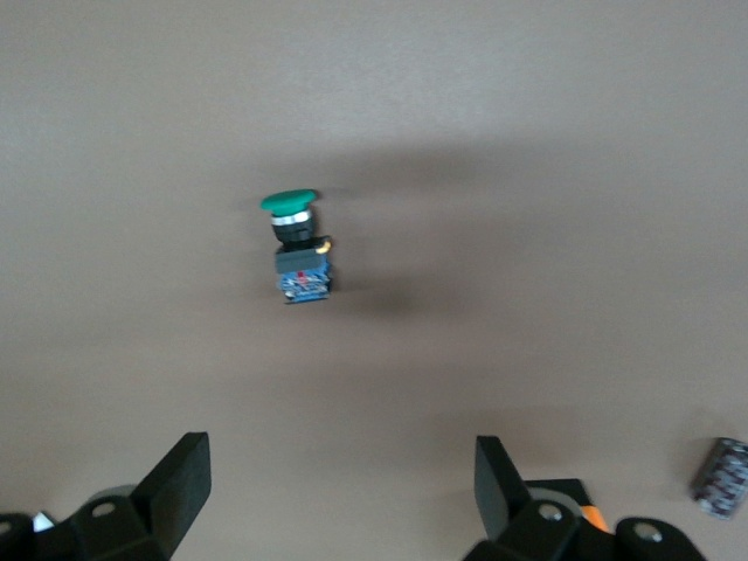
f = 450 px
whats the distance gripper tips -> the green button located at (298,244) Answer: 18.5 cm
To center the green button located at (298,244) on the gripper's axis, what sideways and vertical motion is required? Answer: 4.3 cm left / 6.8 cm up
